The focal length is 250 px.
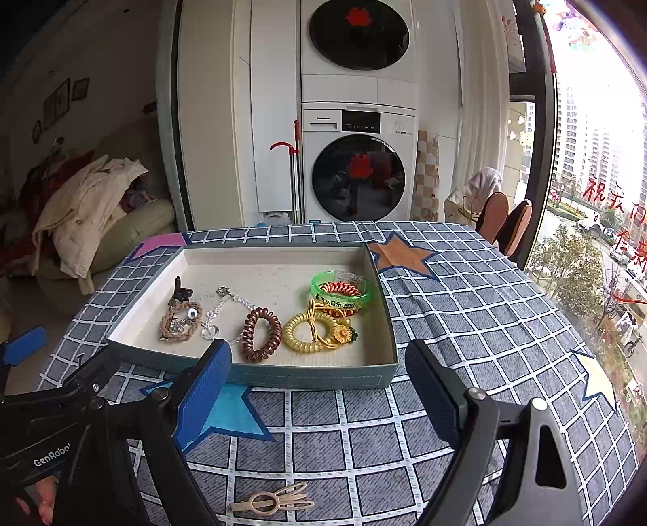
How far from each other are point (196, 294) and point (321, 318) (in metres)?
0.17

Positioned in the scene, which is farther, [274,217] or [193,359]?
[274,217]

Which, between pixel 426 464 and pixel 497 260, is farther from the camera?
pixel 497 260

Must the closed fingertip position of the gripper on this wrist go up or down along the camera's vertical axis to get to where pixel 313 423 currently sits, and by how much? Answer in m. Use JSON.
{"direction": "down", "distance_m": 0.079}

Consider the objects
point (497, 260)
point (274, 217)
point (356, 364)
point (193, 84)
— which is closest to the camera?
point (356, 364)

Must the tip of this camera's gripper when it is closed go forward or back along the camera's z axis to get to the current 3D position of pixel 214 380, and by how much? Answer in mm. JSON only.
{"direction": "back", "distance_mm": 39}

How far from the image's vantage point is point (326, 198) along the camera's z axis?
50.37 inches

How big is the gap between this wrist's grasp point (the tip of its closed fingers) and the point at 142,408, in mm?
92

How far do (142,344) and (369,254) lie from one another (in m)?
0.31

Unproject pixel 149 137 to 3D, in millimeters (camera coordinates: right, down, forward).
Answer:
(-958, -798, 1022)

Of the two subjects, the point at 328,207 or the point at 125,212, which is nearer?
the point at 125,212

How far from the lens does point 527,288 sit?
0.985 ft

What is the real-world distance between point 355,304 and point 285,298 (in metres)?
0.09

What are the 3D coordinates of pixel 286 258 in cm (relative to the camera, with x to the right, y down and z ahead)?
(-4.5, -2.6, 36.4)

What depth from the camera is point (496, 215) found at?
726mm

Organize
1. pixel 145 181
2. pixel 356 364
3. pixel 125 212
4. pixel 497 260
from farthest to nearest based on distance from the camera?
pixel 145 181 > pixel 125 212 > pixel 497 260 > pixel 356 364

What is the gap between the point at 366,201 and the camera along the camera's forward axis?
1280 mm

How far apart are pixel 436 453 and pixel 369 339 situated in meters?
0.13

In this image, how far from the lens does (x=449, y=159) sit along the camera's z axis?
1260 millimetres

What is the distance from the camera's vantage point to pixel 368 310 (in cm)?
27.5

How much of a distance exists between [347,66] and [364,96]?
185mm

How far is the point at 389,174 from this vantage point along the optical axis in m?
1.20

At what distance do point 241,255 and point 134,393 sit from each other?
248 mm

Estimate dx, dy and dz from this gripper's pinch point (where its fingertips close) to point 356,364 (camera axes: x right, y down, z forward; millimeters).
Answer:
(35, 44, 89)

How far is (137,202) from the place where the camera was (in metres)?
0.91

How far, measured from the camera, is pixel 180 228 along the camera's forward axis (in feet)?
3.64

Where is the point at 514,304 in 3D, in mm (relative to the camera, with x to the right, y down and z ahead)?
(285, 41, 275)
